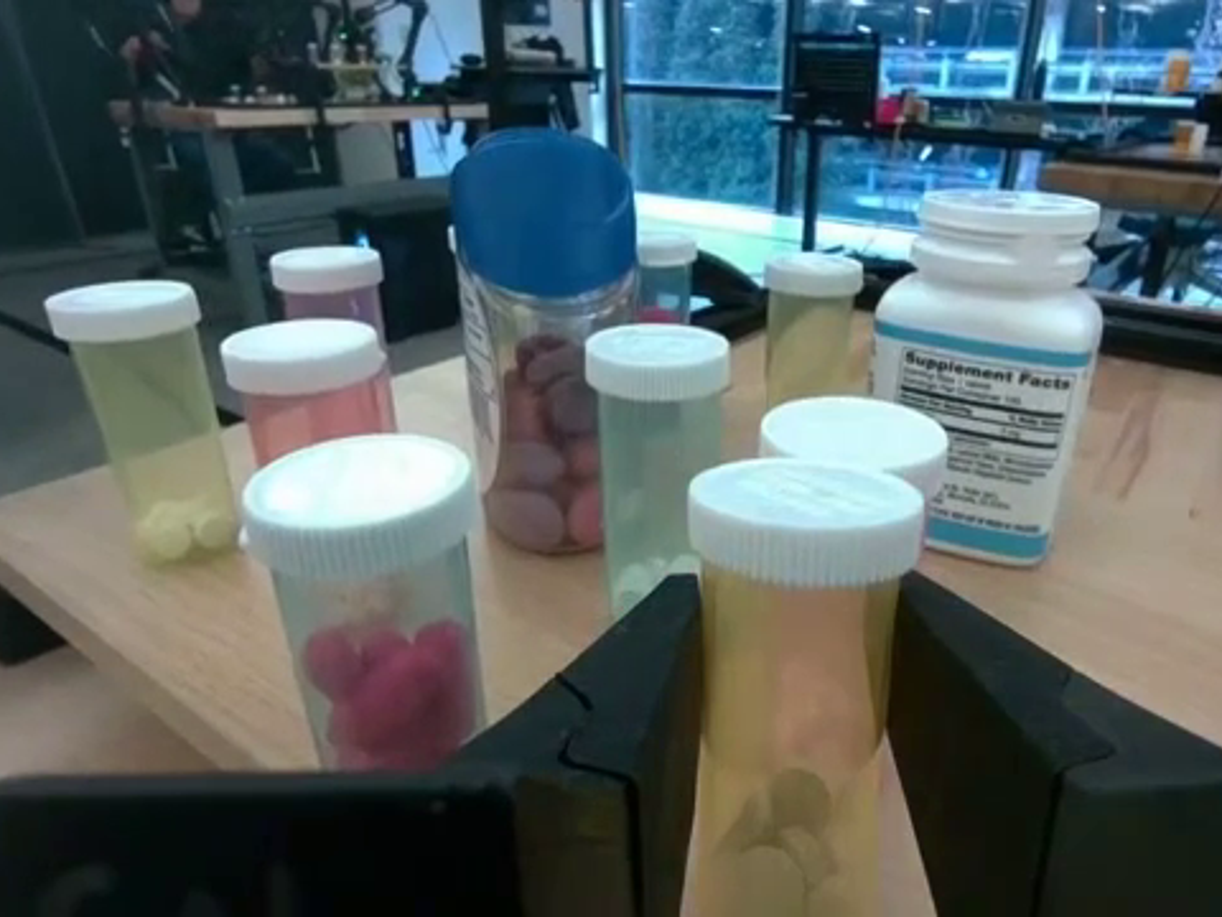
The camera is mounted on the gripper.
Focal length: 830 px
Comparing how far the white cap near (x=798, y=523) and the yellowish bottle near (x=126, y=322) are from the camera, the nearer is the white cap.
